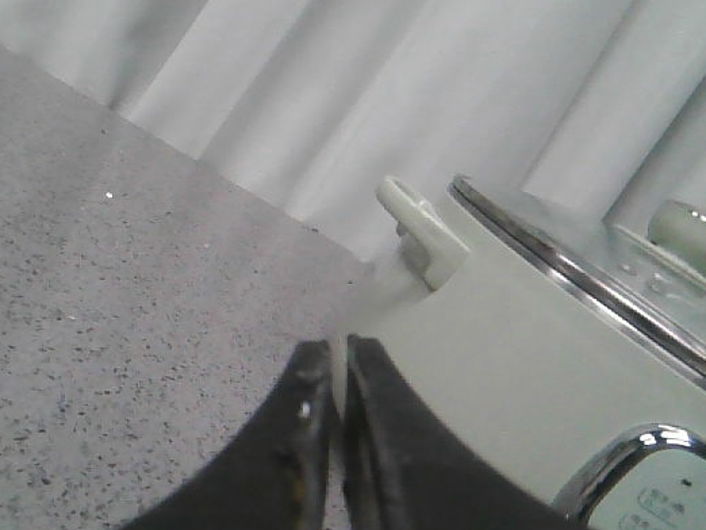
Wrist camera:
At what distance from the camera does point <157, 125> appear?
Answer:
The camera sees point <157, 125> at a depth of 25.5 in.
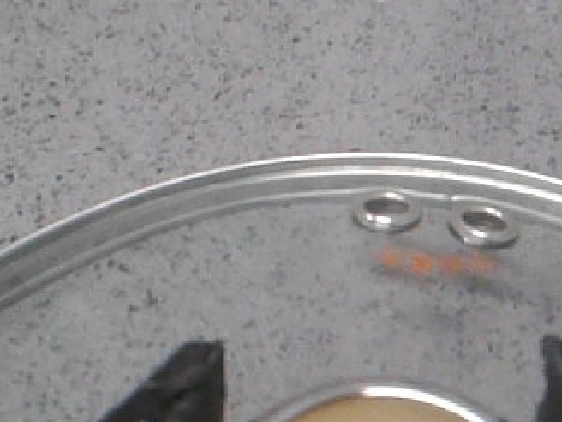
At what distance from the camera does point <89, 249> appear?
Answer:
The camera sees point <89, 249> at a depth of 8.6 in.
